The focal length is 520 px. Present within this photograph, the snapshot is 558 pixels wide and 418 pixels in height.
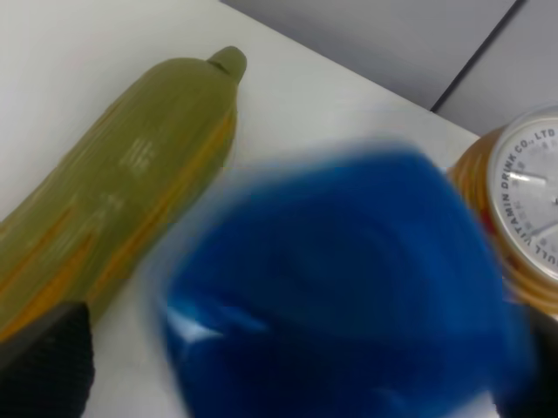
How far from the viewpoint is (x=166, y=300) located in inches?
8.06

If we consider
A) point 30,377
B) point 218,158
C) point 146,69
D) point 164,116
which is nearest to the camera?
point 30,377

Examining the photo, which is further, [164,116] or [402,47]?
[402,47]

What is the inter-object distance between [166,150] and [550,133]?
124mm

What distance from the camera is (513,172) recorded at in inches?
6.12

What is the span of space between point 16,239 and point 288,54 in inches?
5.77

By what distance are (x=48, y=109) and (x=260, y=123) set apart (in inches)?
3.62

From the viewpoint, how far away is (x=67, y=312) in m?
0.10

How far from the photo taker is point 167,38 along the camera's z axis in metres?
0.25

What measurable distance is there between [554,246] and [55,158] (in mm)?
188

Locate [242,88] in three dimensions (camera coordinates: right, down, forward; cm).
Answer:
(-1.6, -5.8, 24.4)

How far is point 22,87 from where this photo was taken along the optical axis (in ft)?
0.76

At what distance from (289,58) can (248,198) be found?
74 millimetres

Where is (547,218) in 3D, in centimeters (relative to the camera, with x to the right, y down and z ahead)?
(7.7, 0.2, 15.2)

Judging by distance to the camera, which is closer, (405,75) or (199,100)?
(199,100)

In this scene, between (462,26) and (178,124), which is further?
(462,26)

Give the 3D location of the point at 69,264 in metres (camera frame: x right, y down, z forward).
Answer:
(-0.067, 0.017, 0.172)

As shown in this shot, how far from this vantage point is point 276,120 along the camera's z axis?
24.0 cm

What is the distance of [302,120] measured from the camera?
0.24 metres

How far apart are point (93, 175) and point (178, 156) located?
30 mm

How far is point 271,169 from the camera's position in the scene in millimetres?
231

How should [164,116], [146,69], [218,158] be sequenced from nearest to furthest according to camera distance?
[164,116], [218,158], [146,69]

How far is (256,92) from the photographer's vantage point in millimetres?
243
